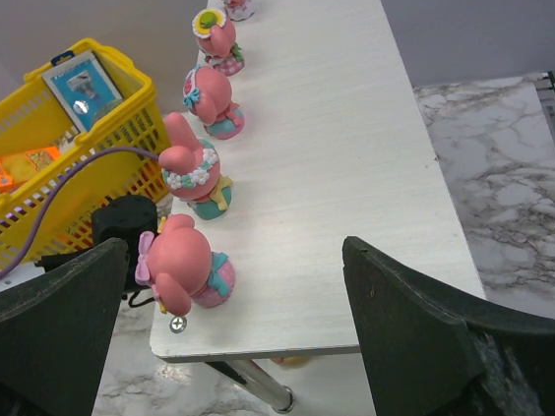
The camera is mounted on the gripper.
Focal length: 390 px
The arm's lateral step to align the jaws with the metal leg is 5 millimeters to the right.
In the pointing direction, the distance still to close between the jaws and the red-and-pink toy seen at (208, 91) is 175 millimeters.
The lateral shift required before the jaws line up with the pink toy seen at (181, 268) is 30 millimeters to the left.
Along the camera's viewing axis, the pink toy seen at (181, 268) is 210 millimeters out.
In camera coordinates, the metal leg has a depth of 351 millimeters.
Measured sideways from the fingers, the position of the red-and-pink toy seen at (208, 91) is 24 millimeters to the left.
